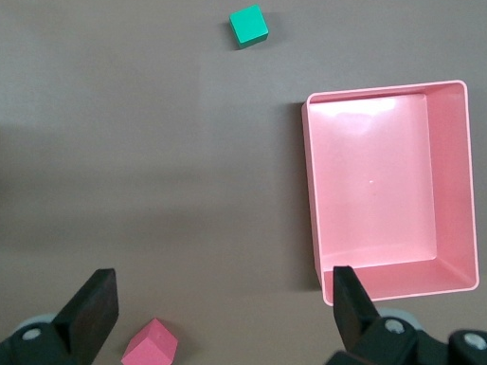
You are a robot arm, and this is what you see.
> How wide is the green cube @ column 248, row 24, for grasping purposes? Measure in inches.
1.9 inches
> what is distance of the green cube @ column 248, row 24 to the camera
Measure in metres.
0.575 metres
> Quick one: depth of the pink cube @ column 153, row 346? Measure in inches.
23.1 inches
